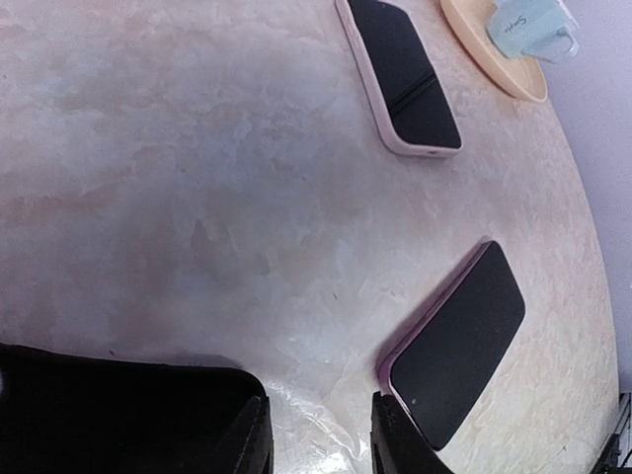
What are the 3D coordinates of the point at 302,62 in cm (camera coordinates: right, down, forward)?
(-0.9, -11.0, 20.1)

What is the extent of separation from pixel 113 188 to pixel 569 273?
416 mm

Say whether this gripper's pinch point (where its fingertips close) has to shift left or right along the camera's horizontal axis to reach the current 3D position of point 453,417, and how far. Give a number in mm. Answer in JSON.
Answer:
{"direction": "right", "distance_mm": 79}

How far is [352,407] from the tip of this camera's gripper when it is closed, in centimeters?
7.4

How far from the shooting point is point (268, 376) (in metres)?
0.144

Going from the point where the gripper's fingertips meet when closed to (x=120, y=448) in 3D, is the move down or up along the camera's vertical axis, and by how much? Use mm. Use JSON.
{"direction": "down", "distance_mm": 31}

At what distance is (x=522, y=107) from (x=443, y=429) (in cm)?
38.2

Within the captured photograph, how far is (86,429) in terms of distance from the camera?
9.9 cm

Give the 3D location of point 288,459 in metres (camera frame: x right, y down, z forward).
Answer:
(-0.013, 0.101, 0.137)

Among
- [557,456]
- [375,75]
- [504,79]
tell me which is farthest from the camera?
[504,79]

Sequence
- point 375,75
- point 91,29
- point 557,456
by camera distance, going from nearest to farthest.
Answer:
1. point 91,29
2. point 375,75
3. point 557,456

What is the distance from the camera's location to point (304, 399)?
0.488 ft

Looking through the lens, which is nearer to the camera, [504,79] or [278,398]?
[278,398]

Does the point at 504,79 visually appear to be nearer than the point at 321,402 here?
No

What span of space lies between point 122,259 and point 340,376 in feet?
0.370

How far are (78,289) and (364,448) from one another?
0.503 feet

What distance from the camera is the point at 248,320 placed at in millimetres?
147

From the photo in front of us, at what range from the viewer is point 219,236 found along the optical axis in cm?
15.0

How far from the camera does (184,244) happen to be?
5.58 inches

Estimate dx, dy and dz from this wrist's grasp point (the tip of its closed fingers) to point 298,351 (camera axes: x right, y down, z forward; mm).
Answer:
(-10, 1, 60)

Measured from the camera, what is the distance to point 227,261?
0.149 metres

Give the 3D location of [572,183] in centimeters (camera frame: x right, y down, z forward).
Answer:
(35.3, -7.5, 39.0)

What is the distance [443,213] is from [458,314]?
6.9 cm

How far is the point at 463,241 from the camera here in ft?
0.752

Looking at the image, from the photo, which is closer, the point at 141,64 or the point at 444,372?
the point at 141,64

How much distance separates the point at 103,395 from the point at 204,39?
0.187 m

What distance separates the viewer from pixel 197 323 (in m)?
0.136
